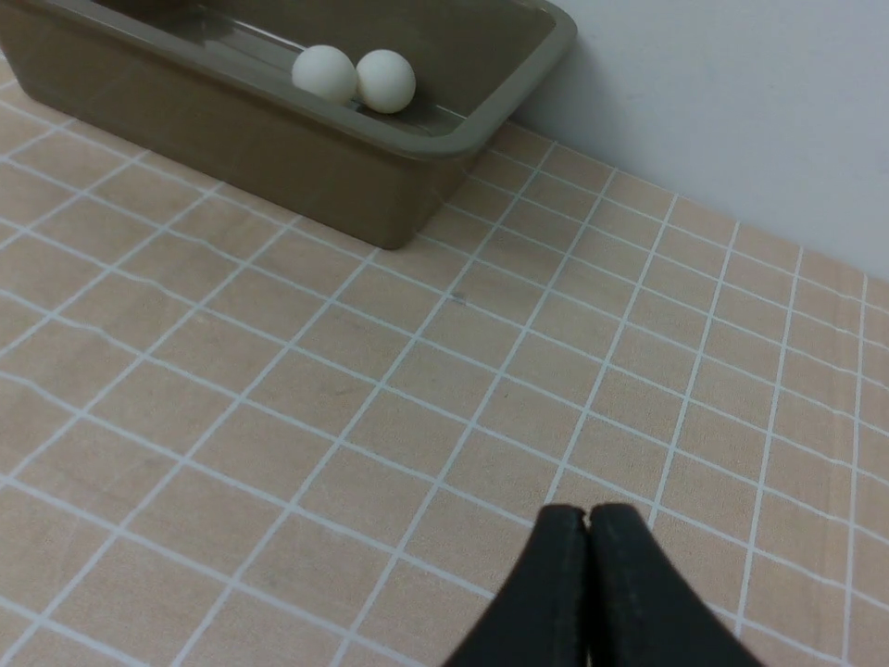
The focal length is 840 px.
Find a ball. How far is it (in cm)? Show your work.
Pixel: (387, 84)
Endpoints: (358, 81), (415, 81)
Size in the image = 415 - 358 = 57 px
True size ≈ 3.7 cm
Distance = focal length · true size / size in the image = 840 · 3.7 / 57 = 54.5 cm
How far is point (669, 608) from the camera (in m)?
0.086
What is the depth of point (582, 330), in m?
0.479
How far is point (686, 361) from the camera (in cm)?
48.5
